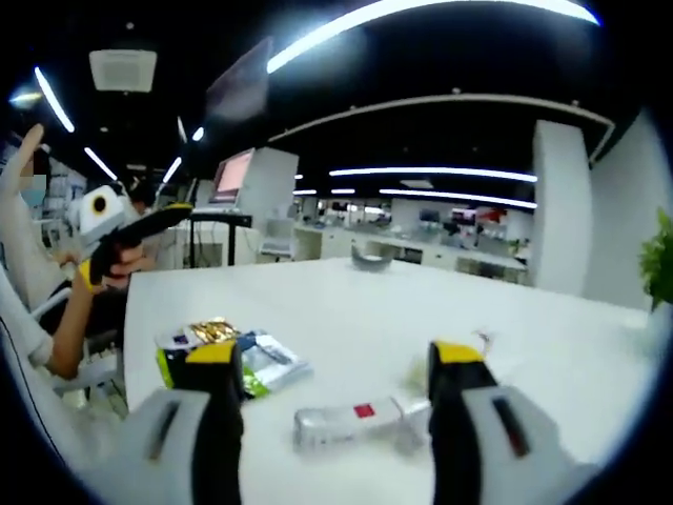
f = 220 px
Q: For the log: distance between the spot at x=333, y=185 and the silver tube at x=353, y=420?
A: The vector from the spot at x=333, y=185 to the silver tube at x=353, y=420 has a length of 17.5 ft.
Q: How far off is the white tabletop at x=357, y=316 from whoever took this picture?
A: The distance between the lens and the white tabletop at x=357, y=316 is 1.4 ft.
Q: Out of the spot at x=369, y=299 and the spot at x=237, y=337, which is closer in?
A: When the spot at x=369, y=299 and the spot at x=237, y=337 are compared by distance to the camera, the closer is the spot at x=237, y=337.
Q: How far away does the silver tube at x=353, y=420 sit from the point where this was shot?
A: From the lens, the silver tube at x=353, y=420 is about 0.4 ft away.
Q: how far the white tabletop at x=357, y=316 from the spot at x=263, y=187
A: The spot at x=263, y=187 lies at a distance from the white tabletop at x=357, y=316 of about 16.4 ft.
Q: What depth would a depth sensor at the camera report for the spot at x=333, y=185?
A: The distance from the camera to the spot at x=333, y=185 comes out to 17.0 ft.
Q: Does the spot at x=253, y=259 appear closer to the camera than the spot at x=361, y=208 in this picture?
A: yes
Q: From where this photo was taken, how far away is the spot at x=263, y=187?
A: The spot at x=263, y=187 lies at roughly 15.8 ft from the camera.
